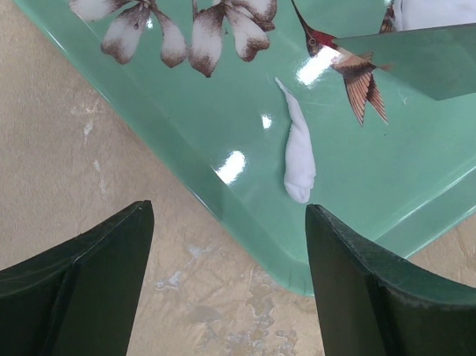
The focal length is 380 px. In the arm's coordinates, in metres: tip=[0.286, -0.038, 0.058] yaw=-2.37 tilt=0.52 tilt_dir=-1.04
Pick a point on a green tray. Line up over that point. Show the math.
Green tray: pixel (411, 172)
Where the gripper would land: (218, 168)
Gap right in the image ~ 0.110 m
Gap up in the image ~ -0.009 m
Image right, in the arm's axes = (cos(yaw), sin(yaw)) = (cos(-2.37), sin(-2.37)) = (-0.717, -0.697)
Image up, in the arm's axes = (-sin(yaw), cos(yaw)) = (0.697, -0.717)
Move = gap right * image right + gap up * image up = 0.110 * (-0.717, -0.697) + (-0.009) * (0.697, -0.717) = (-0.085, -0.070) m
Target = tip + move = (0.286, -0.038) + (-0.085, -0.070) = (0.201, -0.108) m
Length of the move = sqrt((-0.085)**2 + (-0.070)**2) = 0.110 m
Lined up before the move (within 0.02 m)? 0.110 >= 0.02, so no
